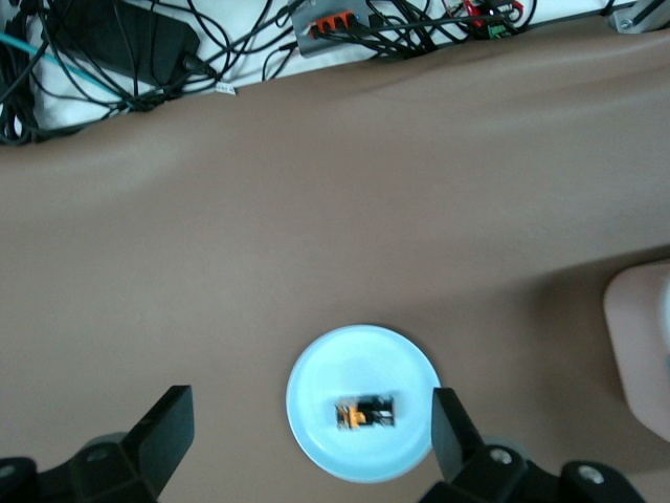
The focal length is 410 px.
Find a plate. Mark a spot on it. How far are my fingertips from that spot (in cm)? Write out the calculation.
Where the fingertips would meet: at (312, 409), depth ≈ 16.4 cm
Plate: at (324, 372), depth ≈ 49.8 cm
Ahead = object depth − fingertip depth = 49.8 − 16.4 = 33.4 cm
Right of the fingertips ≈ -0.7 cm
Down from the fingertips ≈ 8.1 cm
Distance = √(ahead² + right² + down²) = √(33.4² + (-0.7)² + 8.1²) = 34.4 cm
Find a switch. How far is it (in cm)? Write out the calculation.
Location: (365, 412)
Opposite edges: (336, 414), (394, 409)
Apparent size = √((394 − 336)² + (414 − 409)²) = 58 px
Physical size ≈ 6.9 cm
Depth = focal length × physical size ÷ apparent size = 410 × 6.9 ÷ 58 = 48.8 cm
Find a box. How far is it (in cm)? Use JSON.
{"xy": [640, 346], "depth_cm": 40.3}
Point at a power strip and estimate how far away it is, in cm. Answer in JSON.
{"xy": [335, 20], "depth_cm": 49.8}
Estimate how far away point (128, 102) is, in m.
0.521
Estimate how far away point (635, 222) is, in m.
0.490
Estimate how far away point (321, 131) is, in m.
0.514
